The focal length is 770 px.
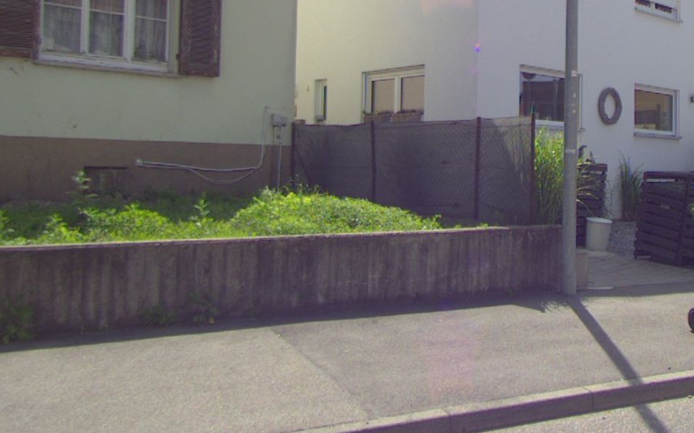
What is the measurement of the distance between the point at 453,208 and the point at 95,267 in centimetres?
415

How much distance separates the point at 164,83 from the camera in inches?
435

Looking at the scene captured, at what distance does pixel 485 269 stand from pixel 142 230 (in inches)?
134

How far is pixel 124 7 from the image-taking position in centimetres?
1081

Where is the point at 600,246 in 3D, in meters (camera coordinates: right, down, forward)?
(3.71, 0.45, 10.96)

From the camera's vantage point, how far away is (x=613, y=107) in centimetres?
1463

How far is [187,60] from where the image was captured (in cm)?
1110

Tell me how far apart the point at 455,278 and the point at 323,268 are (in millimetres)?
1364

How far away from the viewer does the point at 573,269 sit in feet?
26.9

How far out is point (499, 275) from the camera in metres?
7.97

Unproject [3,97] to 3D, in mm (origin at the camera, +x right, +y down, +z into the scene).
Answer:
(-4039, -1403, 9949)

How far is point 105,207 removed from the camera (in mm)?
9279

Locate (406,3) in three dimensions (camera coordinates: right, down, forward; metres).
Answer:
(1.06, -3.66, 13.53)

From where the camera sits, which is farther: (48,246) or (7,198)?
(7,198)

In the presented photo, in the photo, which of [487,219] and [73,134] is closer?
[487,219]

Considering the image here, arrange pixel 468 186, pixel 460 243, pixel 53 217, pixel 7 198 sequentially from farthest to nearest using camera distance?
pixel 7 198 > pixel 468 186 > pixel 53 217 > pixel 460 243

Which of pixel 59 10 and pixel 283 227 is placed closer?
pixel 283 227

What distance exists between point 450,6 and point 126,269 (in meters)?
7.84

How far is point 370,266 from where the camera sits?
7484mm

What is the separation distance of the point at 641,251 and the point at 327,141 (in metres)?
4.74

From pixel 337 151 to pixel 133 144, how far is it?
2696 mm

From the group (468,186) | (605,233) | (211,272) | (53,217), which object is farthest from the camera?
(605,233)

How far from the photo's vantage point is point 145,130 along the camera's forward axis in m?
11.0
